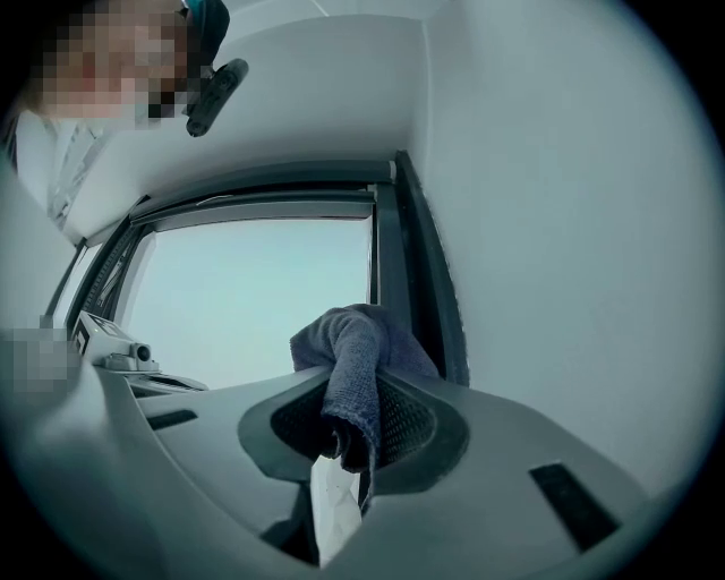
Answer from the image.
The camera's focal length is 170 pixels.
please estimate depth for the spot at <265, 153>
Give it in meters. Roughly 0.305 meters.
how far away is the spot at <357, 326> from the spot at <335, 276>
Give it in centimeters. That's roughly 23.0 centimeters.
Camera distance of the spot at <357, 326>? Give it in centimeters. About 10.5 centimeters.
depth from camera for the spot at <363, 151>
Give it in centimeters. 31.6 centimeters from the camera.
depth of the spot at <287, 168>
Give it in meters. Around 0.267 meters.
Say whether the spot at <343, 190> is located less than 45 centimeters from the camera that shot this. yes
